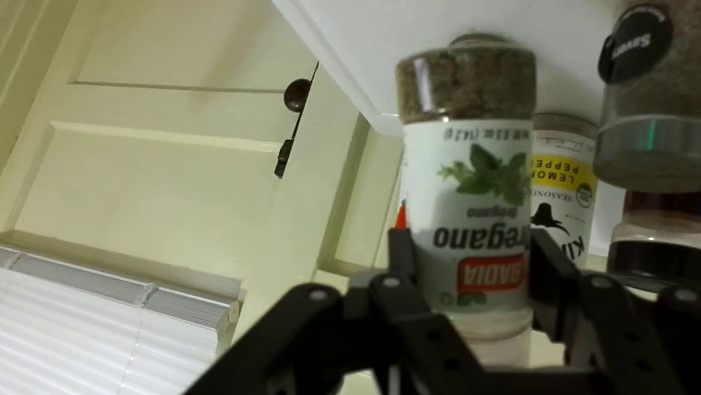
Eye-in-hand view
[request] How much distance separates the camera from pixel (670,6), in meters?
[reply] Somewhere near 0.175m.
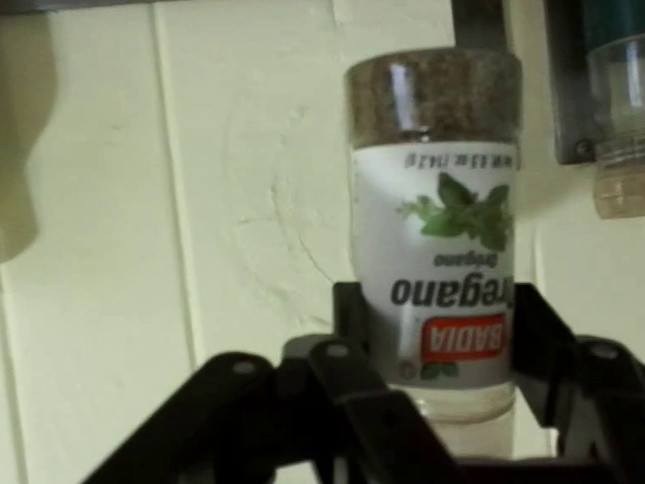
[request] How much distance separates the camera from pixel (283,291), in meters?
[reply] Somewhere near 0.293m.
